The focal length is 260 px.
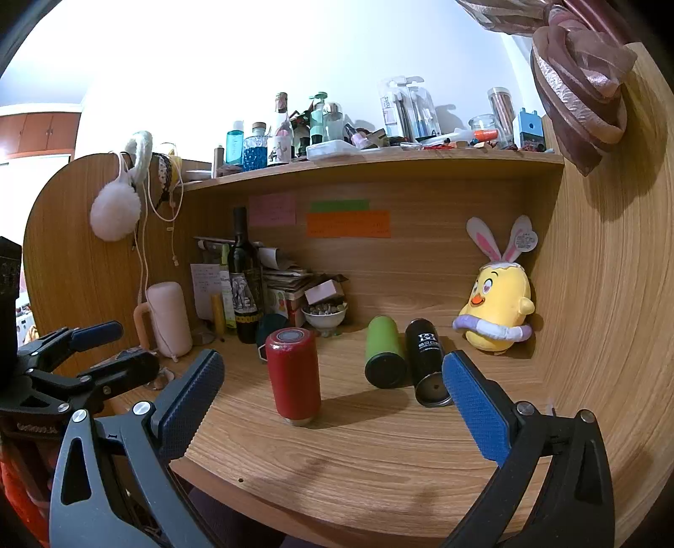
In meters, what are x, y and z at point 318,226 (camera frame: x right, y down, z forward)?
(-0.033, -0.134, 0.645)

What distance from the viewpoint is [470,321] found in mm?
422

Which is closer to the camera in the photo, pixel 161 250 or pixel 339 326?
pixel 161 250

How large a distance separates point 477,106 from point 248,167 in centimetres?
55.0

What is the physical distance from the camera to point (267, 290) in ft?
1.932

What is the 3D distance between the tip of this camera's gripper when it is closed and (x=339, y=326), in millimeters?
518

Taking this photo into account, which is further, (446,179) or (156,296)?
(446,179)

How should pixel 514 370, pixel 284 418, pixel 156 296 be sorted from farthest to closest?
pixel 156 296
pixel 514 370
pixel 284 418

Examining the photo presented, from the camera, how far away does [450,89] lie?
0.460 meters

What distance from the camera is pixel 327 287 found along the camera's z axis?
0.593m

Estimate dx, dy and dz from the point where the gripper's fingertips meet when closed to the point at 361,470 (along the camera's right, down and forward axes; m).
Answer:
(0.032, 0.175, 0.101)

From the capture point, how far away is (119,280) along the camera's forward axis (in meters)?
0.408

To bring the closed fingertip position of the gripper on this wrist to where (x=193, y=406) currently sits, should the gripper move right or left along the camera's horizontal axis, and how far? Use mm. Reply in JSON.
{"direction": "left", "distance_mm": 51}

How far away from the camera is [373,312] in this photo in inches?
25.40

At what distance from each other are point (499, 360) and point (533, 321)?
10.5 cm

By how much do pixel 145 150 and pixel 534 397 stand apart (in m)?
0.816

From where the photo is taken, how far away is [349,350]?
20.44 inches

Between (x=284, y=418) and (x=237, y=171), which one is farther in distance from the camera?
(x=237, y=171)

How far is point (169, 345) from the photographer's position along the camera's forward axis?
0.448 metres

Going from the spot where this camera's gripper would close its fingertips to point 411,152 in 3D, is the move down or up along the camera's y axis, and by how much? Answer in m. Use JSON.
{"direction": "up", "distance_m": 0.220}

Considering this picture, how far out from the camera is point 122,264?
41.3cm

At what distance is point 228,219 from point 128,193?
374mm

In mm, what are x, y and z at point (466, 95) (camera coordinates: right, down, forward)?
(327, -445, 451)

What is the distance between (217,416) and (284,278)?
0.338m

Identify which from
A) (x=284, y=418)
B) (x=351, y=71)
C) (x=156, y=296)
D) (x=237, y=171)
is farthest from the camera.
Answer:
(x=351, y=71)

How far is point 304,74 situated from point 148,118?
33.33 inches

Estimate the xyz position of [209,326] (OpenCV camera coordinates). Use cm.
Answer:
(-32.9, 12.7, 63.6)
